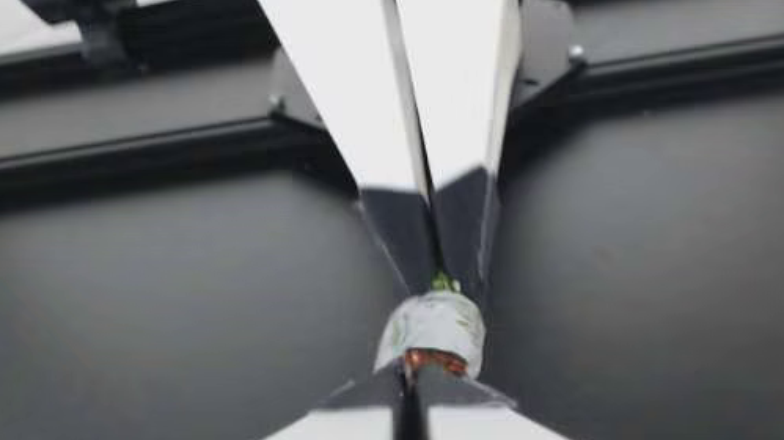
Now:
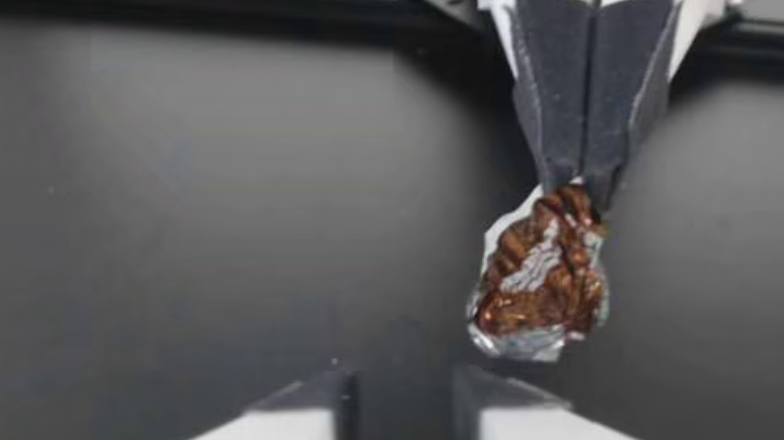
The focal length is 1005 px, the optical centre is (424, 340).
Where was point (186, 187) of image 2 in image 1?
[114, 344]
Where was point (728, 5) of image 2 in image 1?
[570, 58]
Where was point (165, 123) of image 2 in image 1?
[86, 289]
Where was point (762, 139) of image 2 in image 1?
[630, 168]
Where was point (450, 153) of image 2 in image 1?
[349, 252]
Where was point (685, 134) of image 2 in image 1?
[560, 181]
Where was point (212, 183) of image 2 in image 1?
[138, 334]
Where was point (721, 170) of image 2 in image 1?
[598, 206]
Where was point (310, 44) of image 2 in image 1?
[206, 184]
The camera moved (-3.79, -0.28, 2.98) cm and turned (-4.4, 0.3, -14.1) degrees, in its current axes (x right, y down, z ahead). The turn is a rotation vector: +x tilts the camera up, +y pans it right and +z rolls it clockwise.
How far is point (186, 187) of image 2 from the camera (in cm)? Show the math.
Same point in image 1: (114, 344)
Lens distortion: small
Corrected for the turn = (114, 344) rotated by (4.4, -0.3, 14.1) degrees = (124, 190)
Parallax in x = 124 - 186 = -62 px
Pixels from centre = 124 - 424 = -300 px
Depth = (focal length · move right - pixels from centre · move ahead) / parallax = (1005 · (-3.79) - (-300) · 2.98) / (-62) = (-3808.95 - (-894)) / (-62) = -2914.95 / (-62) = 47.0 cm
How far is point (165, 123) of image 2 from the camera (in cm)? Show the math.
Same point in image 1: (86, 289)
Lens distortion: small
Corrected for the turn = (86, 289) rotated by (4.4, -0.3, 14.1) degrees = (109, 129)
Parallax in x = 109 - 165 = -56 px
Pixels from centre = 109 - 424 = -315 px
Depth = (focal length · move right - pixels from centre · move ahead) / parallax = (1005 · (-3.79) - (-315) · 2.98) / (-56) = (-3808.95 - (-938.7)) / (-56) = -2870.25 / (-56) = 51.3 cm
